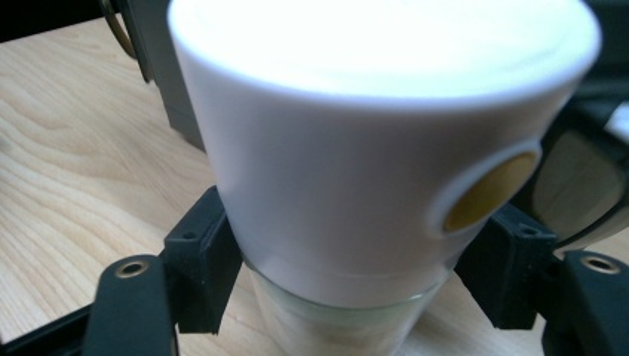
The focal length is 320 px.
If I'm looking through this camera, how far away is the surface at <610, 91>?
8.7 cm
I want to know how far the surface at <134, 214> is from the camera.
17.7 cm
I need to know: is the surface at <54, 175> nearer the camera than the surface at <46, 285> is? (Y/N)
N
Looking at this photo, what's the depth of the surface at <63, 224>?
17.0 cm
If I drew a straight line from the surface at <57, 37> to the surface at <607, 141>, how long would it be?
43.3 cm
Does the surface at <57, 37> fall at a range of less than 20 cm from the camera? (Y/N)
N
depth from camera for the surface at <607, 141>
9.5 cm
